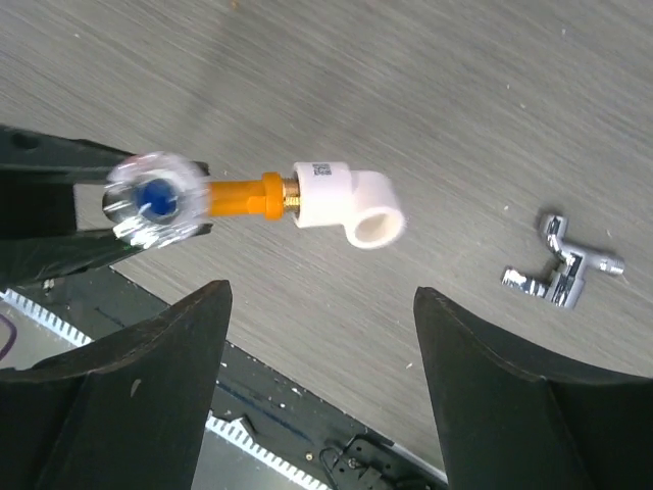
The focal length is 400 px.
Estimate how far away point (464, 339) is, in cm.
9.4
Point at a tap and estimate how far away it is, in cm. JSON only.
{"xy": [563, 288], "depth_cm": 36.1}
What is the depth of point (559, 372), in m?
0.069
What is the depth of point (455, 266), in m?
0.397
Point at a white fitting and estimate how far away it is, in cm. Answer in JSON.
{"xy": [359, 201], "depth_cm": 20.2}
